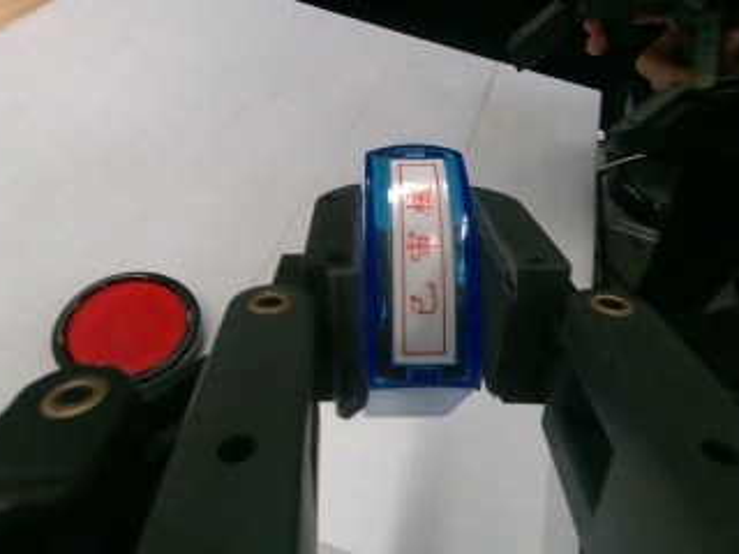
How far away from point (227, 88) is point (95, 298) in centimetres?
22.2

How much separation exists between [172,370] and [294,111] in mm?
239

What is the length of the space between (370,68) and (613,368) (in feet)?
1.448

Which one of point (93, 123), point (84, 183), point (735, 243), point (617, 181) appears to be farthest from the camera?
point (617, 181)

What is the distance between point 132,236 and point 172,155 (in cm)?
7.7

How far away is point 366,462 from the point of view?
0.777 feet

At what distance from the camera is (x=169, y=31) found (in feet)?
1.454

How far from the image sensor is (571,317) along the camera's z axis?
0.078m

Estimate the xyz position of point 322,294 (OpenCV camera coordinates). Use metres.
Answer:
(-0.008, 0.003, 0.087)

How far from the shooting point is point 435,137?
1.328 feet

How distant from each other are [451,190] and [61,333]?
221 millimetres

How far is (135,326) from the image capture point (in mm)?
251

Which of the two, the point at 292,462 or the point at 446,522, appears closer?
the point at 292,462

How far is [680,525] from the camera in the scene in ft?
0.155

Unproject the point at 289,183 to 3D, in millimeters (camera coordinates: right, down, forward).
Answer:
(-55, -65, 347)

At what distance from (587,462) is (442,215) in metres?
0.052

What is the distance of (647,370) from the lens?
0.064 m

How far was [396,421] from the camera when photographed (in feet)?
0.826

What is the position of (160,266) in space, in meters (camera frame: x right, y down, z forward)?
(-0.120, -0.006, 0.289)

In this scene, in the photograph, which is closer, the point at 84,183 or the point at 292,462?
the point at 292,462

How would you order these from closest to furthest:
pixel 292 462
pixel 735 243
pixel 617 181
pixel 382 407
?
pixel 292 462, pixel 382 407, pixel 735 243, pixel 617 181

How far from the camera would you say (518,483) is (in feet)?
0.792

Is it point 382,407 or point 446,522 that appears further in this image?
point 446,522
